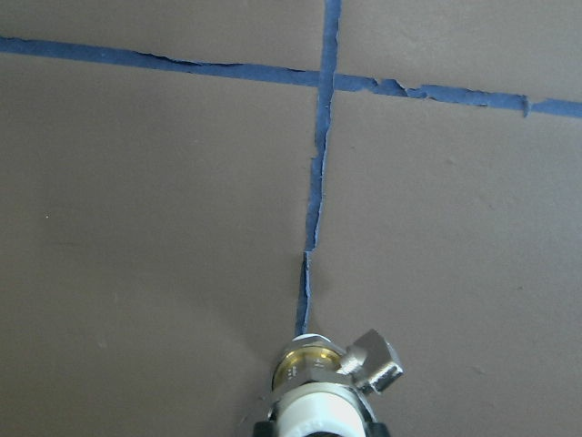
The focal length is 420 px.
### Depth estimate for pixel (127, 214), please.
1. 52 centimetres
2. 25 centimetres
2

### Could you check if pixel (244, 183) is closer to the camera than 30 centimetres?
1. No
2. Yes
2

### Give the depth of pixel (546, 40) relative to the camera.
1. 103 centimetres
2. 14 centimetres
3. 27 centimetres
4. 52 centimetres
3

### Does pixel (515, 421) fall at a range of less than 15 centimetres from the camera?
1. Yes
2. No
2

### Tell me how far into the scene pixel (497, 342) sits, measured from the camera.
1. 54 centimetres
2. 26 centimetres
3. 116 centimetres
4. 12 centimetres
2

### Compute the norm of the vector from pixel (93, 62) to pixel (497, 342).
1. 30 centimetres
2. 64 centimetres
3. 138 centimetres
1

